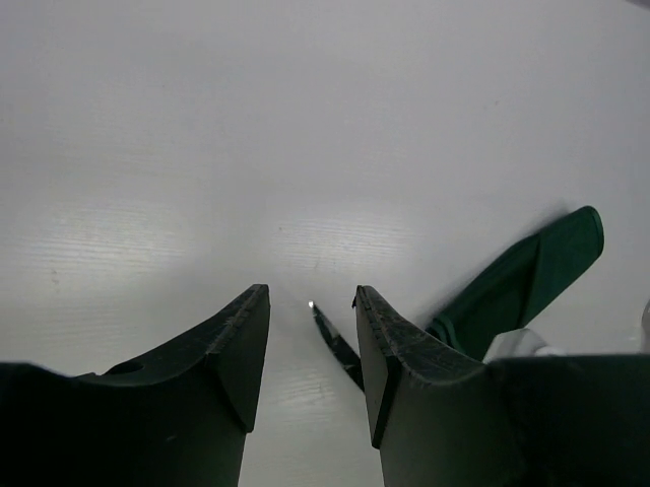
Of the two, the spot at (87,72) and the spot at (448,196), the farther is the spot at (448,196).
From the viewpoint of this photo, the spot at (313,60) is 38.5 cm away.
The spot at (474,256) and the spot at (508,317) are 7.6 cm apart.
As the crow flies, the spot at (313,60) to the spot at (538,131) is 29.8 cm.
Measured in 3D, the distance from the spot at (279,19) to the spot at (448,196) is 24.7 cm.
The camera sees the spot at (279,19) at a depth of 37.4 cm.
Measured from the camera, the spot at (508,317) is 43.6 cm away.
